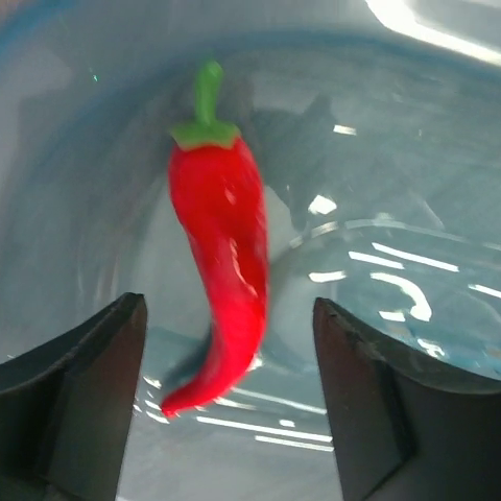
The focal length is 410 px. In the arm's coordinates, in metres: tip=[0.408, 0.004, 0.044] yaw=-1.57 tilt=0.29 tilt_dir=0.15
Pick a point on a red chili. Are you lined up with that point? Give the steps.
Red chili: pixel (221, 282)
Where the gripper would land: (228, 302)
Offset right in the image ≈ -0.002 m
Offset up in the image ≈ 0.012 m
Image right, in the arm's axes = (cos(yaw), sin(yaw)) = (cos(-1.57), sin(-1.57)) = (0.001, -1.000)
Image up, in the arm's axes = (-sin(yaw), cos(yaw)) = (1.000, 0.001)
Move = offset right × image right + offset up × image up = -0.002 × (0.001, -1.000) + 0.012 × (1.000, 0.001) = (0.012, 0.002) m
Goal = tip + move = (0.408, 0.004) + (0.012, 0.002) = (0.420, 0.006) m
Length of the move = √(0.012² + 0.002²) = 0.012 m
Lined up (within 0.02 m)? 0.012 < 0.02, so yes
